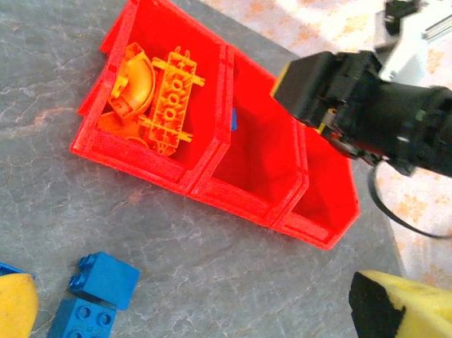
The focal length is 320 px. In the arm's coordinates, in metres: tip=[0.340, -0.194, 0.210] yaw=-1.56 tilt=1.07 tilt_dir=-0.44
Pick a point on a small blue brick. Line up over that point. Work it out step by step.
Small blue brick: at (82, 323)
Where the gripper would land: (27, 312)
Offset right in the picture ≈ 0.028 m
Offset up in the picture ≈ -0.007 m
Picture right, in the arm's axes = (cos(yaw), sin(yaw)) = (cos(-1.56), sin(-1.56)) = (0.011, -1.000)
Picture up, in the arm's axes = (-sin(yaw), cos(yaw)) = (1.000, 0.011)
Move = offset right · picture right + offset up · picture up = 0.028 · (0.011, -1.000) + (-0.007) · (1.000, 0.011) = (-0.007, -0.028) m
New position = tip + move = (0.340, -0.194) + (-0.007, -0.028) = (0.333, -0.222) m
Length of the move = √((-0.007)² + (-0.028)²) = 0.029 m
Already lined up (within 0.02 m)? 0.029 ≥ 0.02, so no
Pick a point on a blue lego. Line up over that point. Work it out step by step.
Blue lego: at (108, 279)
Where the gripper would land: (27, 312)
Offset right in the picture ≈ 0.045 m
Offset up in the picture ≈ 0.025 m
Picture right, in the arm's axes = (cos(yaw), sin(yaw)) = (cos(-1.56), sin(-1.56)) = (0.011, -1.000)
Picture up, in the arm's axes = (-sin(yaw), cos(yaw)) = (1.000, 0.011)
Move = offset right · picture right + offset up · picture up = 0.045 · (0.011, -1.000) + 0.025 · (1.000, 0.011) = (0.025, -0.045) m
New position = tip + move = (0.340, -0.194) + (0.025, -0.045) = (0.365, -0.239) m
Length of the move = √(0.025² + (-0.045)²) = 0.051 m
Already lined up (within 0.02 m)? 0.051 ≥ 0.02, so no
